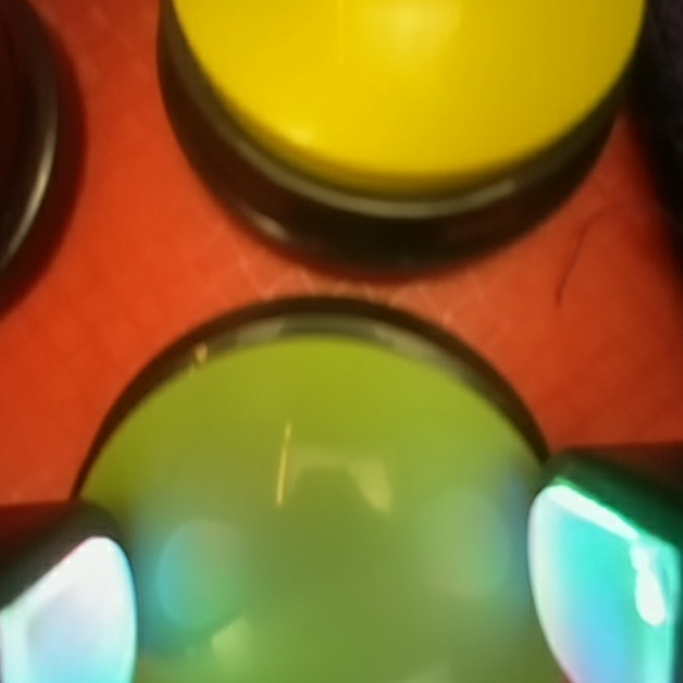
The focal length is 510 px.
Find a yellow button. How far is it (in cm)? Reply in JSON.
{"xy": [384, 79], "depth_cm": 6.7}
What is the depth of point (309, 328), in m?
0.074
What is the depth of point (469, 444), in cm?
6.9
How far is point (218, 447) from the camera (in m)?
0.068
